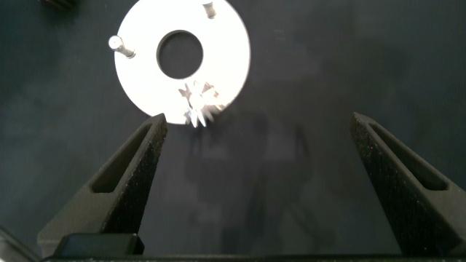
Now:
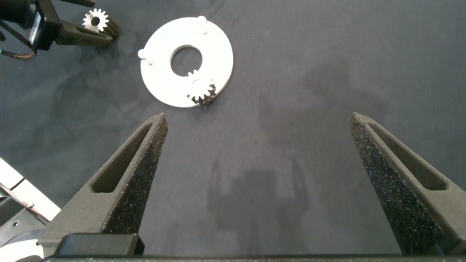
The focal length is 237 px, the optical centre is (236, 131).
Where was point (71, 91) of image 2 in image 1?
[17, 81]
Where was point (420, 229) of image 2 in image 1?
on the gripper
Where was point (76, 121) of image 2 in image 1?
[28, 125]
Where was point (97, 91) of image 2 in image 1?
[55, 85]
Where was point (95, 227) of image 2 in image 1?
on the gripper
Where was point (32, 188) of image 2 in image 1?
out of view
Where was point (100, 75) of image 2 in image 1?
[57, 62]
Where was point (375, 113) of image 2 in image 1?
[426, 154]
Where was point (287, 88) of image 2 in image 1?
[318, 109]
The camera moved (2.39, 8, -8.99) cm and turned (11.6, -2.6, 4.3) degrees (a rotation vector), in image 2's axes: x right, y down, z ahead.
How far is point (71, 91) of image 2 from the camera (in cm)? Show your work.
Match in image 1: (17, 81)
Lens distortion: small
With the camera's turn undone = (17, 81) rotated by (-11.6, 2.6, -4.3) degrees = (38, 146)
Parallax in y = 146 - 91 = 55 px
Pixels from centre = 146 - 131 = 15 px
Depth = (focal length · move down - pixels from centre · move ahead) / parallax = (237 · 8 - 15 · (-8.99)) / 55 = (1896 - (-134.85)) / 55 = 2030.85 / 55 = 36.9 cm
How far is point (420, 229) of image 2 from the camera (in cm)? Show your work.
Match in image 1: it moves with the camera, so can't triangulate
Depth by eye ≈ 7.4 cm
